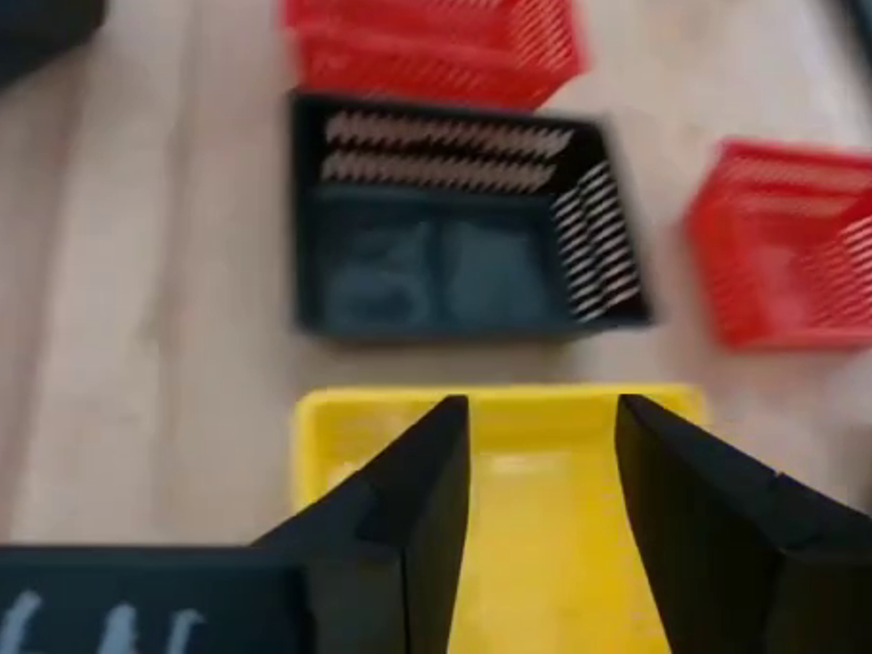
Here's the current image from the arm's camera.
**If this image were displayed normally, would the red basket @ (830, 255) show up on the right or left half?
[1] left
[2] right**
[2]

**In an unaltered print of this photo, which half, left or right, should you tell a friend to check for the red basket @ (830, 255)?
[1] left
[2] right**
[2]

